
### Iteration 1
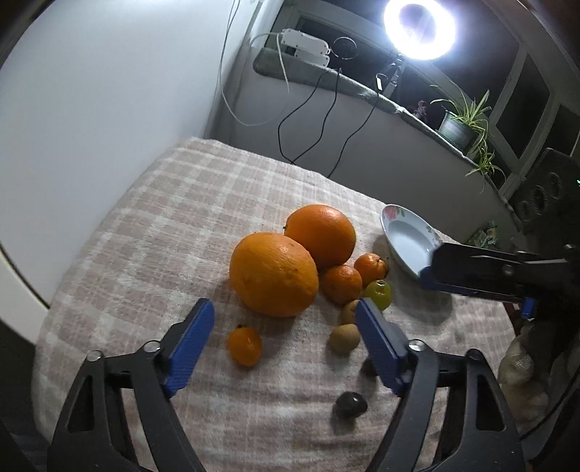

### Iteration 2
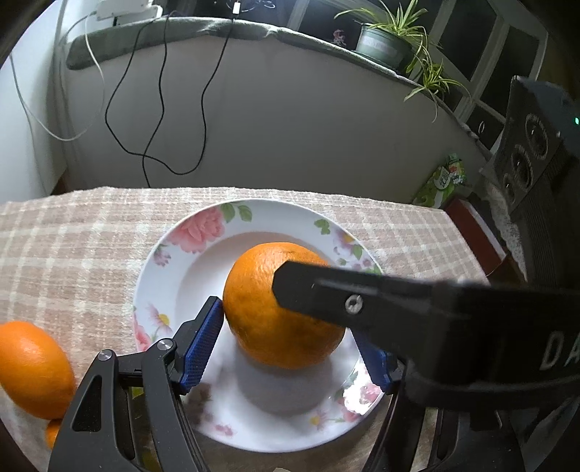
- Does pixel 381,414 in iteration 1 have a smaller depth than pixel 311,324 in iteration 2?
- No
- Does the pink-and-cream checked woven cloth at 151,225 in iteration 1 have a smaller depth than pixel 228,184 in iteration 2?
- Yes
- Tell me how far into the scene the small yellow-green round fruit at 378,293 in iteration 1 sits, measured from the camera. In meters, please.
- 0.212 m
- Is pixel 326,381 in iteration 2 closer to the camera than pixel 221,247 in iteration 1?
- Yes
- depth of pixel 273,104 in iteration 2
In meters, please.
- 0.411 m
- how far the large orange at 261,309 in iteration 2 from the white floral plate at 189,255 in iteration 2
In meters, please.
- 0.079 m
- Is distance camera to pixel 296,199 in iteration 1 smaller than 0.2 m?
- No
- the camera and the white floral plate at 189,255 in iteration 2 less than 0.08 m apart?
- No
